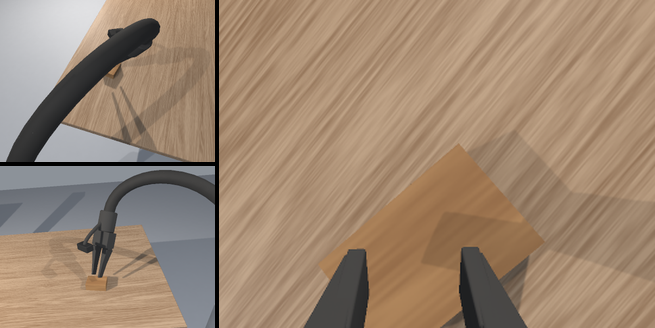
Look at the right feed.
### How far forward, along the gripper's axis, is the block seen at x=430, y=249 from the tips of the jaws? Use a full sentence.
The fingertips would draw even with the block seen at x=430, y=249 after a forward move of 2.3 centimetres.

